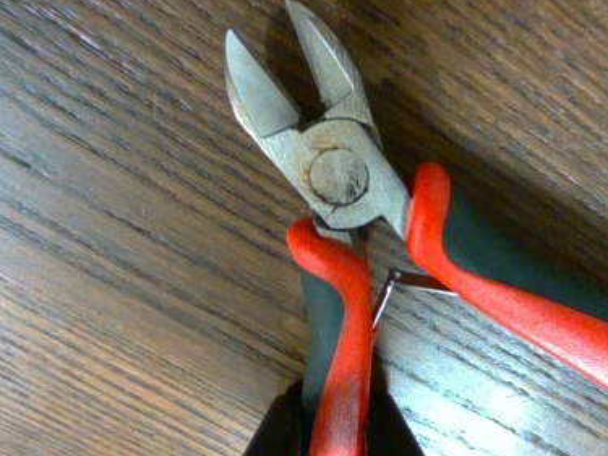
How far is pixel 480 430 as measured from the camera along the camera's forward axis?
9.6cm

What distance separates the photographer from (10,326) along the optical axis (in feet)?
0.315

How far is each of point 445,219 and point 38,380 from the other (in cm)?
8.0

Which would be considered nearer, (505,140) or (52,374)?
(505,140)

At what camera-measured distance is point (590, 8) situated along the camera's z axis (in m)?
0.069

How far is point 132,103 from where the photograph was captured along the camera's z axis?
7.9 centimetres

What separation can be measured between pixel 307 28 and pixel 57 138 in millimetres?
42

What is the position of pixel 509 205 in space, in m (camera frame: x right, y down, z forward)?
(0.032, -0.004, 0.080)

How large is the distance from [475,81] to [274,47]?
1.14 inches

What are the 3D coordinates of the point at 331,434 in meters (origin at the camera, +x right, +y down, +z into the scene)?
(0.004, 0.032, 0.081)

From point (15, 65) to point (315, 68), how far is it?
1.73 inches

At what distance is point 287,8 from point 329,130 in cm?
1.7

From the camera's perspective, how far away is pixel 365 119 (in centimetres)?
7.2

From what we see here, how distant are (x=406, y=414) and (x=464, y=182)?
45 mm

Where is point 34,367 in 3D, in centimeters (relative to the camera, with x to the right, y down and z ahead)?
(-4.9, 2.6, 9.9)

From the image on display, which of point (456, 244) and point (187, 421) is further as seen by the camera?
point (187, 421)

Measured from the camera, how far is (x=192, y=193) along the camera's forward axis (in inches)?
3.30

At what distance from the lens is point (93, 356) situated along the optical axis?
0.097 metres

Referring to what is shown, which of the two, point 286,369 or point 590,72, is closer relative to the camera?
point 590,72

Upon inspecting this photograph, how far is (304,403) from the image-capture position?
86 mm

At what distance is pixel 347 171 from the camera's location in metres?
0.073
